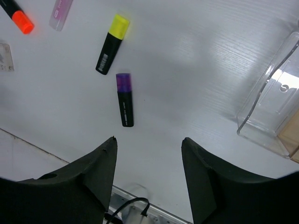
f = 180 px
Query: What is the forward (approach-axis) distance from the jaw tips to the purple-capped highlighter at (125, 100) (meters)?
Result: 0.16m
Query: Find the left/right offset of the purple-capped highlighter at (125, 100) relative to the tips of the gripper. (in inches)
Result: 2in to the left
